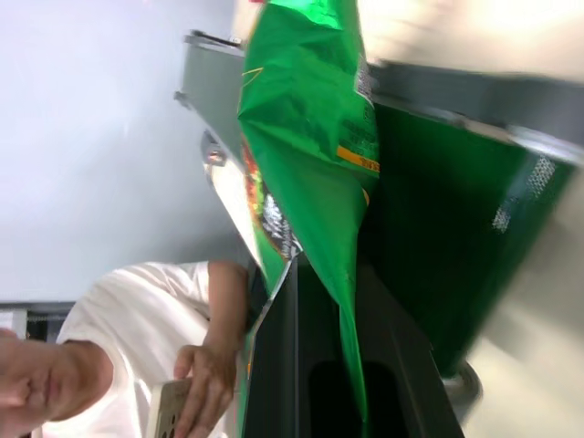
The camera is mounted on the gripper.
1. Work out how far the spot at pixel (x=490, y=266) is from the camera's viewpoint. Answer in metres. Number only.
0.094
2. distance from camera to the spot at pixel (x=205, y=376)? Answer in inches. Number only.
18.0
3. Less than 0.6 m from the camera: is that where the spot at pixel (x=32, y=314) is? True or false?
False.
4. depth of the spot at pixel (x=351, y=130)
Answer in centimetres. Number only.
10.2
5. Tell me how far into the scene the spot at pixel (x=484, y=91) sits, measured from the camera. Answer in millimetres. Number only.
102
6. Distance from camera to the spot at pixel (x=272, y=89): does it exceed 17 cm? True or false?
False.
